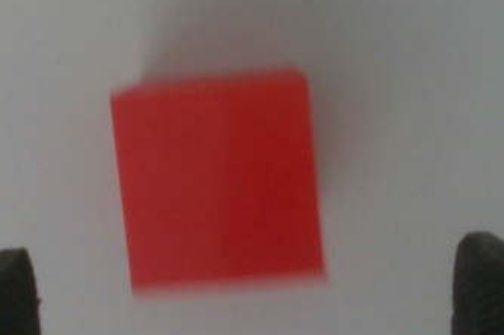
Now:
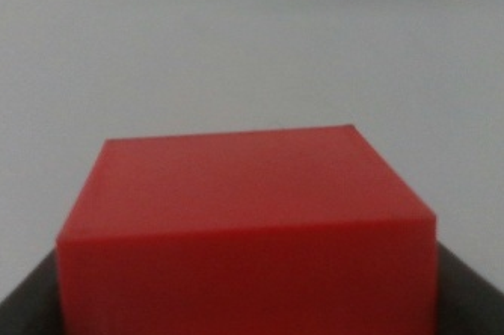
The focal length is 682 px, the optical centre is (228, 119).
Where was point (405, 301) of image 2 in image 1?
on the gripper
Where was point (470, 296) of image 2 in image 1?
on the gripper
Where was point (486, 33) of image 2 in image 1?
out of view
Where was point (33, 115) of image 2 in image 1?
out of view
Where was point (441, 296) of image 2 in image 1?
on the gripper
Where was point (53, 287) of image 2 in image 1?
on the gripper
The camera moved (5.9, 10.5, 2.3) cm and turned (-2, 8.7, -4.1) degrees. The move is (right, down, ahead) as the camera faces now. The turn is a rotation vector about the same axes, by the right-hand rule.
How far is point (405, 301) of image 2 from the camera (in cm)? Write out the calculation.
In image 1: it moves with the camera, so can't triangulate
Depth ≈ 9.9 cm
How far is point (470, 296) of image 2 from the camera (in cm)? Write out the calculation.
In image 1: it moves with the camera, so can't triangulate
Depth ≈ 9.3 cm
